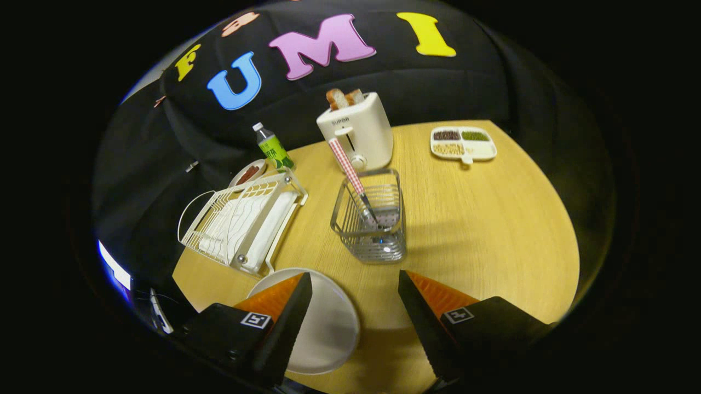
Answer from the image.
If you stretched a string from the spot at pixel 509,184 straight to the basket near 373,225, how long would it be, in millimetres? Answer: A straight line from the spot at pixel 509,184 to the basket near 373,225 would be 268 millimetres long.
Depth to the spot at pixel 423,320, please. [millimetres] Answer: Measured from the camera, the spot at pixel 423,320 is 77 millimetres away.
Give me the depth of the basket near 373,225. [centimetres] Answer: In camera coordinates, the basket near 373,225 has a depth of 25.3 centimetres.
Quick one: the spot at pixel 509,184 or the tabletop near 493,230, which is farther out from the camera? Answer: Between the tabletop near 493,230 and the spot at pixel 509,184, the one lying at greater depth is the spot at pixel 509,184.
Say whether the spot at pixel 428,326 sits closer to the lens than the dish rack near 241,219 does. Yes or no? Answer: yes
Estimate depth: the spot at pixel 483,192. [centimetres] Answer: Along the camera's viewing axis, the spot at pixel 483,192 is 25.0 centimetres out.
